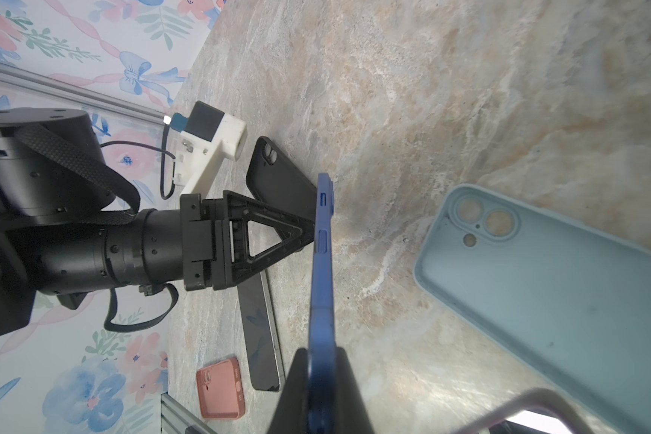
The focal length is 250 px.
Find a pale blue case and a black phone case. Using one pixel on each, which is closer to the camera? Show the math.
Pale blue case: at (585, 303), depth ~ 12.9 cm
Black phone case: at (276, 182), depth ~ 32.5 cm
Comparison: 12.9 < 32.5
Answer: pale blue case
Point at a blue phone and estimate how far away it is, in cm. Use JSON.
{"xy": [322, 336], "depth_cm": 7.6}
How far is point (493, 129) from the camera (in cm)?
16.1
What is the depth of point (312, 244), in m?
0.274
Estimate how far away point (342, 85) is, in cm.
25.5
